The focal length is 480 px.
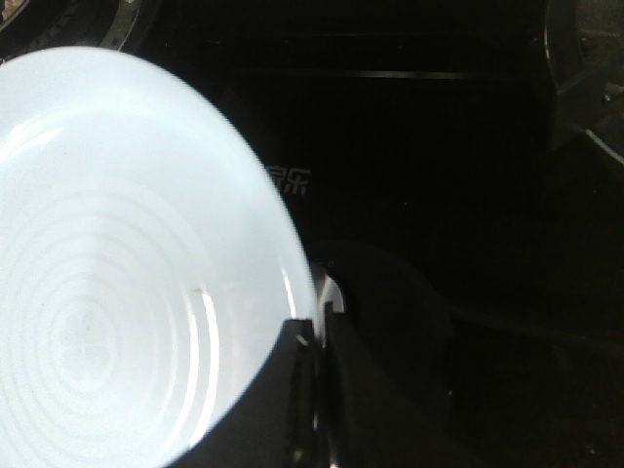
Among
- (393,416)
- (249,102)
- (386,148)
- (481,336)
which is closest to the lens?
(393,416)

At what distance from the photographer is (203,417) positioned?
0.140 meters

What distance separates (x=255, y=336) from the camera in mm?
135

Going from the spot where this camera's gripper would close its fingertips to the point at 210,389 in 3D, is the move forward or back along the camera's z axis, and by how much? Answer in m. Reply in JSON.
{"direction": "forward", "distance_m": 0.024}

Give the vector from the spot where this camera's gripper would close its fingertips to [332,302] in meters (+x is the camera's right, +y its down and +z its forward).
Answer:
(0.008, 0.005, 0.103)

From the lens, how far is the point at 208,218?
0.142 meters

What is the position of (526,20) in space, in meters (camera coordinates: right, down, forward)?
(0.107, -0.099, 0.237)

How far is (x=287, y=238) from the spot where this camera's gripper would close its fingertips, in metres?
0.032

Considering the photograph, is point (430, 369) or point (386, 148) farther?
point (386, 148)

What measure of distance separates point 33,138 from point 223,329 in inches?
3.60

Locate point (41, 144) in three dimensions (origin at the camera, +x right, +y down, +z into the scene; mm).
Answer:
(-89, -26, 161)

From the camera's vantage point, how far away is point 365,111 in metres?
0.257

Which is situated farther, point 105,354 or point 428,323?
point 428,323

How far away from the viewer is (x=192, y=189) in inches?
5.66

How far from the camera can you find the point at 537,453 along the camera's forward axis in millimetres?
190

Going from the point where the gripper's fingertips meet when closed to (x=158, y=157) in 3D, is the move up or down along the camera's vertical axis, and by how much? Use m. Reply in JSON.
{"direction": "up", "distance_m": 0.052}

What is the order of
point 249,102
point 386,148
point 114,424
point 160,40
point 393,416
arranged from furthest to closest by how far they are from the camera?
point 160,40, point 249,102, point 386,148, point 114,424, point 393,416

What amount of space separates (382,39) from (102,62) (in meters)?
0.165

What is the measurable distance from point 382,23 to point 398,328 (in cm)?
16.5

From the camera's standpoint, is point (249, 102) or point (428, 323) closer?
point (428, 323)

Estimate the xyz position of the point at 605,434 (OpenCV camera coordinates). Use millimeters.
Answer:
(112, 80, 183)

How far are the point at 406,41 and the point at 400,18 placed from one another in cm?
1.6

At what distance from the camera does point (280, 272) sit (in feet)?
0.431

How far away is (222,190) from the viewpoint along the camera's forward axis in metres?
0.140

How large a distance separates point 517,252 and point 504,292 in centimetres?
1.9

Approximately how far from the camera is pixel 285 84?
0.282 meters

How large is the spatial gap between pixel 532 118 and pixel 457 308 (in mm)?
95
